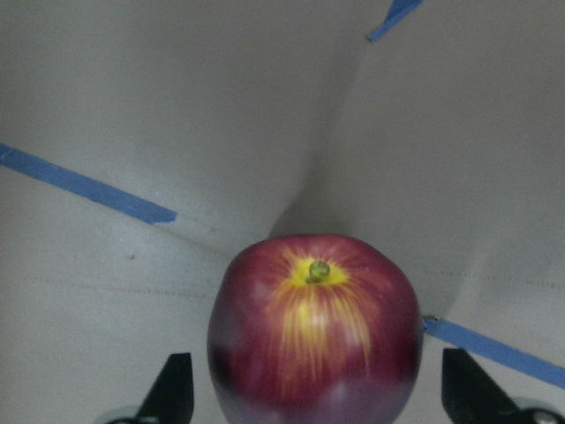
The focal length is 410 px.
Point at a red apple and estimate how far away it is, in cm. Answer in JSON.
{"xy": [316, 329], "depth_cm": 11.5}
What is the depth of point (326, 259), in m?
0.13
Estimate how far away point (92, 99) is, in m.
0.17
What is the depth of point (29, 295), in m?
0.20
